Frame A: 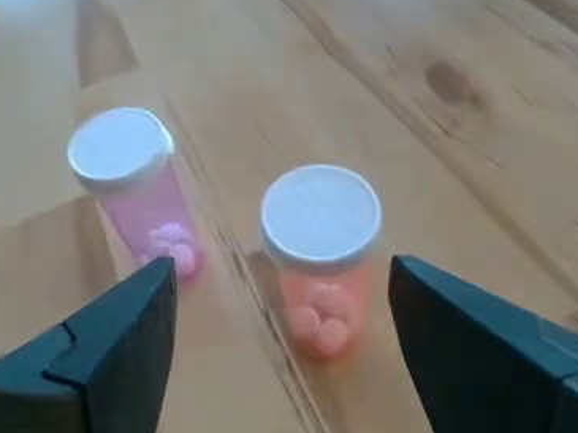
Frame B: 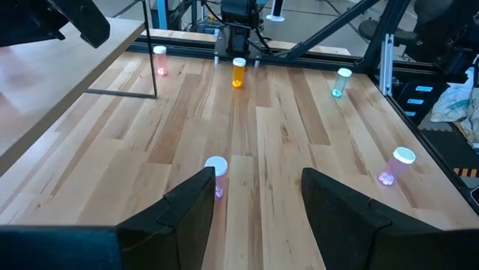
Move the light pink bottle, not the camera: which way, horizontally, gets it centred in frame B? Left.
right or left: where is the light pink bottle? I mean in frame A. Left.
